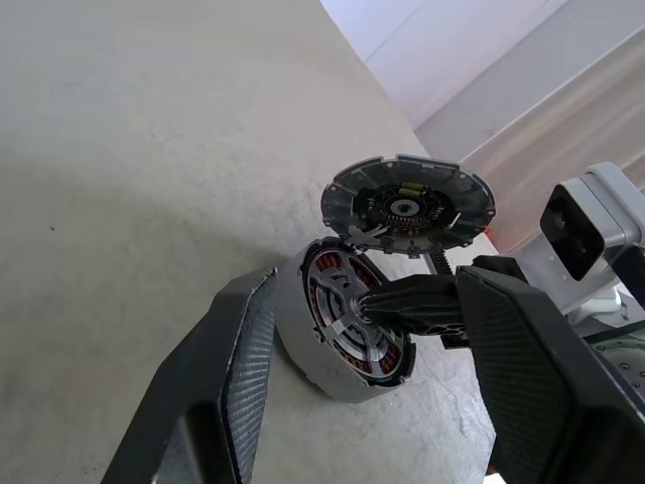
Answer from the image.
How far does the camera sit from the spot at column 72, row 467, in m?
Around 0.117 m.
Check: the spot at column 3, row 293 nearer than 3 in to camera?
No.
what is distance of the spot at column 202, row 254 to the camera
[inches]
Around 7.9 in.
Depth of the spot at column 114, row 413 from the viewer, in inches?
Around 5.2 in.
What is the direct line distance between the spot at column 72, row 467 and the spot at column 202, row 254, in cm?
Around 10.5 cm.
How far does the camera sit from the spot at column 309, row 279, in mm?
Around 213 mm.
